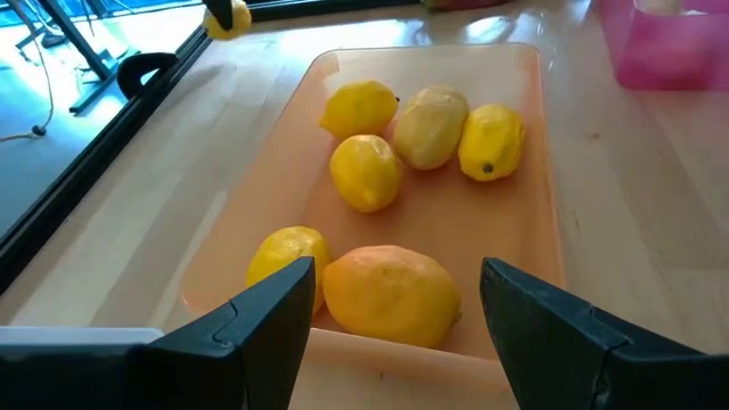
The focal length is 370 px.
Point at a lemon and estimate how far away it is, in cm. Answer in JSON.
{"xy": [366, 170], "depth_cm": 25.3}
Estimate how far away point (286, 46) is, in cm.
50.6
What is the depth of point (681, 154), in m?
0.27
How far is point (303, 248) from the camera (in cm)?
21.5
